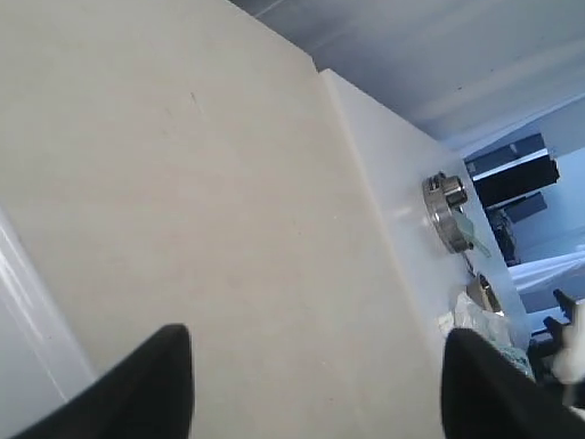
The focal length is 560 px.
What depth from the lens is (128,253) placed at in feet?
1.288

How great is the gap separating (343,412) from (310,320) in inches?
3.82

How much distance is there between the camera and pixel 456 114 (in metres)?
1.874

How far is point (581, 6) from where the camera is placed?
1.404 m

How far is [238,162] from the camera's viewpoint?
0.595 m

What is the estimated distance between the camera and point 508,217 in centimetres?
553.0

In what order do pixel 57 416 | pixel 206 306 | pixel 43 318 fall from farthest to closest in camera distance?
pixel 206 306, pixel 43 318, pixel 57 416

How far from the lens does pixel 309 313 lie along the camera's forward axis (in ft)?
1.958

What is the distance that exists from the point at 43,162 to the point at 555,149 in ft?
14.982

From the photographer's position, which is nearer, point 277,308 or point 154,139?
point 154,139

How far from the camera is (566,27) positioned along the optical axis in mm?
1506

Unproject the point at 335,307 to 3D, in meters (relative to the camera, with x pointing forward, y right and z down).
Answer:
(0.665, 0.052, 0.104)

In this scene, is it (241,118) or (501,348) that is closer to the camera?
(241,118)

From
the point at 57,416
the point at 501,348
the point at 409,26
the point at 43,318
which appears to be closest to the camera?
the point at 57,416

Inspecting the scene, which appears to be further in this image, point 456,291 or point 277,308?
point 456,291

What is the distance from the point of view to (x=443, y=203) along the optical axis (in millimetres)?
1285

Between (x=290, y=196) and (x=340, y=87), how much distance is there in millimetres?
436

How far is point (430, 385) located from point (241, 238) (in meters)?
0.476

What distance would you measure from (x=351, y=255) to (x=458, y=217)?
0.648m

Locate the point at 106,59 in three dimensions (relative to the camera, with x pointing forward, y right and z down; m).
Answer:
(0.461, -0.149, -0.129)

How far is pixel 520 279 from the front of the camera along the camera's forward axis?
3.570 metres

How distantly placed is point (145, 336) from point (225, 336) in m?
0.088

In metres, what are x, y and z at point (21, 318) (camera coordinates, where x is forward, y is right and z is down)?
(0.301, -0.141, 0.052)
